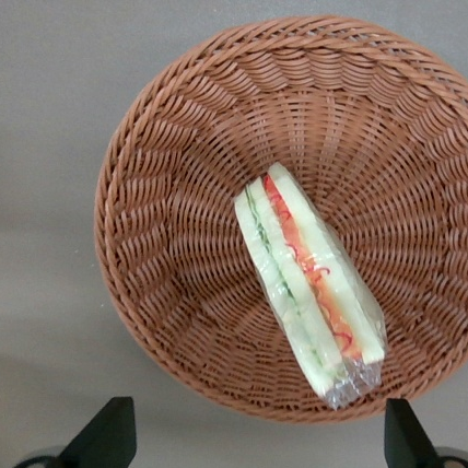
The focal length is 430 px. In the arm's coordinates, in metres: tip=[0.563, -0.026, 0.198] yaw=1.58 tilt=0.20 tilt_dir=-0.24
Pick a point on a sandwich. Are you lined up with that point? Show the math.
Sandwich: at (308, 289)
Where the gripper would land: (282, 291)
Error right in the picture ≈ 0.016 m
Error up in the picture ≈ 0.004 m
Picture right, in the arm's axes = (cos(yaw), sin(yaw)) = (cos(1.58), sin(1.58)) = (-0.009, 1.000)
Picture up, in the arm's axes = (-sin(yaw), cos(yaw)) = (-1.000, -0.009)
Move = error right · picture right + error up · picture up = 0.016 · (-0.009, 1.000) + 0.004 · (-1.000, -0.009) = (-0.004, 0.016) m
Target = tip + move = (0.563, -0.026) + (-0.004, 0.016) = (0.559, -0.010) m
Length of the move = √((-0.004)² + 0.016²) = 0.016 m
Lined up (within 0.02 m)? 0.016 < 0.02, so yes
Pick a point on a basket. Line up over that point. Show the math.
Basket: at (162, 164)
Where the gripper would land: (282, 291)
Error right in the picture ≈ -0.088 m
Error up in the picture ≈ 0.070 m
Picture right, in the arm's axes = (cos(yaw), sin(yaw)) = (cos(1.58), sin(1.58)) = (-0.009, 1.000)
Picture up, in the arm's axes = (-sin(yaw), cos(yaw)) = (-1.000, -0.009)
Move = error right · picture right + error up · picture up = -0.088 · (-0.009, 1.000) + 0.070 · (-1.000, -0.009) = (-0.069, -0.089) m
Target = tip + move = (0.563, -0.026) + (-0.069, -0.089) = (0.494, -0.115) m
Length of the move = √((-0.069)² + (-0.089)²) = 0.113 m
Lined up to begin with (within 0.02 m)? 0.113 ≥ 0.02, so no
